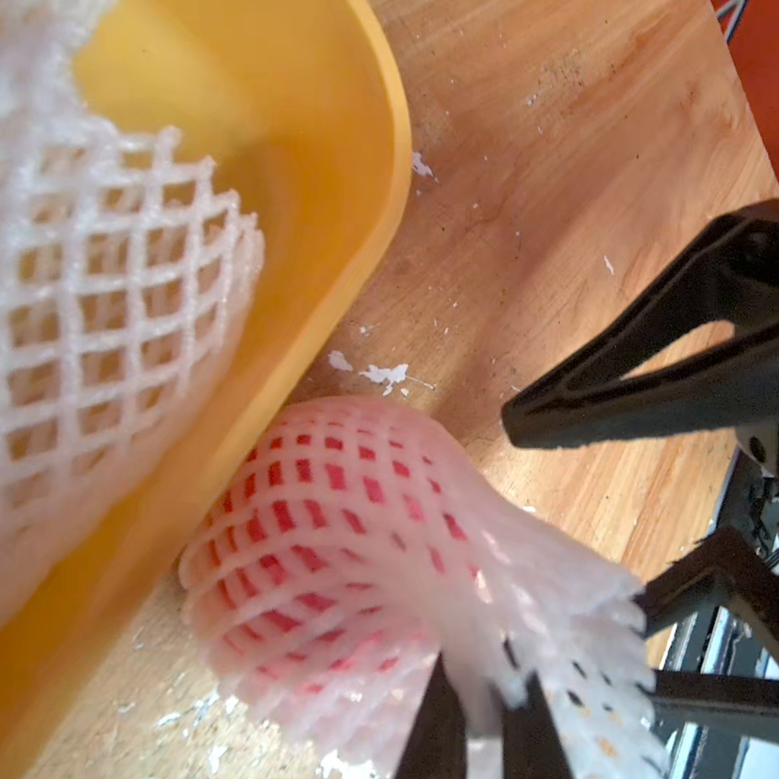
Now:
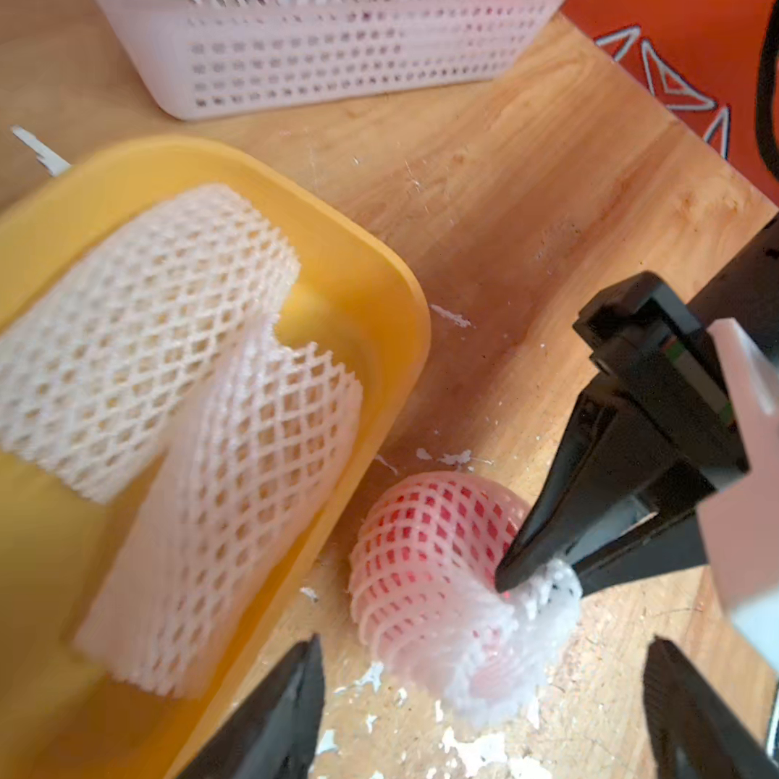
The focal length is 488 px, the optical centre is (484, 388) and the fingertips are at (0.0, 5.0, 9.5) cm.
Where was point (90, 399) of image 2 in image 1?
out of view
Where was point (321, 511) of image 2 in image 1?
[160, 468]
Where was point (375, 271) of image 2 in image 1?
[319, 18]
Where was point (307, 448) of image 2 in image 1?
[139, 361]
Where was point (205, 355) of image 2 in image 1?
out of view
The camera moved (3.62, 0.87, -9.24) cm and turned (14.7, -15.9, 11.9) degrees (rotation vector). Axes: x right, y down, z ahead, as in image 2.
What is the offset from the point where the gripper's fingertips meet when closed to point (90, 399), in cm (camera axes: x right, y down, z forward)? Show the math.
Same point in image 1: out of view, so can't triangulate
Depth ≈ 18.9 cm
Right of the camera = (x - centre x) * depth / focal length = (90 - 484) * 18.9 / 488 = -15.3 cm
Down from the camera = (y - centre y) * depth / focal length = (399 - 388) * 18.9 / 488 = 0.4 cm
Offset = (right, down, depth) - fingertips = (-15.3, 0.4, 18.9) - (0.0, 5.0, 9.5) = (-15.3, -4.6, 9.4) cm
Between the fingers? no
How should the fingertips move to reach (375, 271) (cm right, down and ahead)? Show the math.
Same point in image 1: (319, 18)
Lens distortion: small
With the camera's turn undone = (319, 18) rotated by (-14.7, 15.9, -11.9) degrees = (425, 221)
Parallax in x = 425 - 375 = 50 px
Pixels from centre = 425 - 484 = -59 px
Depth = (focal length * move right - pixels from centre * move ahead) / parallax = (488 * 3.62 - (-59) * (-9.24)) / 50 = (1766.56 - 545.16) / 50 = 1221.4 / 50 = 24.4 cm
Right of the camera ≈ -5.5 cm
Down from the camera ≈ -5.5 cm
Offset = (right, down, depth) - fingertips = (-5.5, -5.5, 24.4) - (0.0, 5.0, 9.5) = (-5.5, -10.5, 14.9) cm
Between the fingers? no
